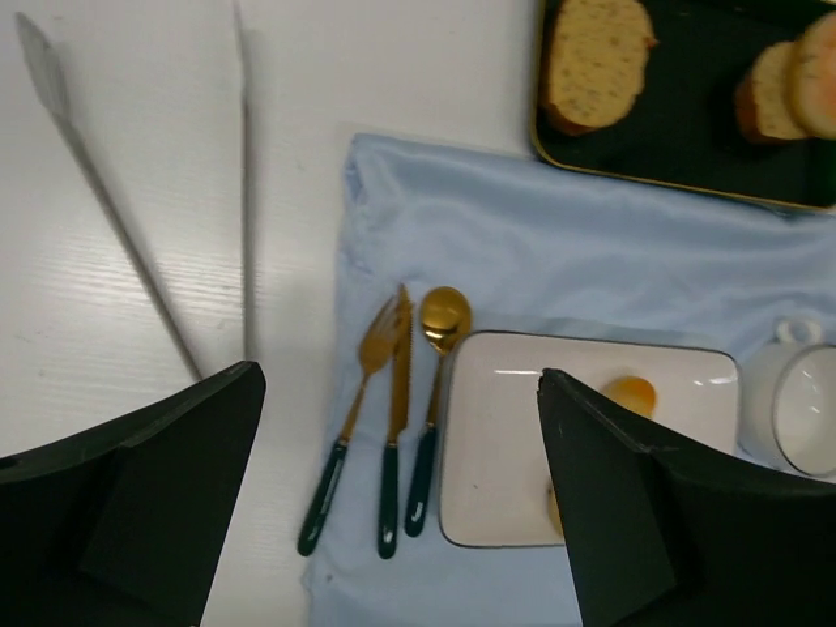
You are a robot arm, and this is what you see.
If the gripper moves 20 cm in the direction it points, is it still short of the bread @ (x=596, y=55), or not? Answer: yes
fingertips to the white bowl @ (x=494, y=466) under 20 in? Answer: yes
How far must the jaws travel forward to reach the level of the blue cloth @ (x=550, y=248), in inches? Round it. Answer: about 8 in
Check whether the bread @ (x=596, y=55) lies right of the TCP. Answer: yes
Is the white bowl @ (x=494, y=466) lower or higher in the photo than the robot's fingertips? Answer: lower
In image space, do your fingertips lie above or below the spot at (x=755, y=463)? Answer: above
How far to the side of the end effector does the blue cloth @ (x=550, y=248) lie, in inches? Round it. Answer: 4 in to the right
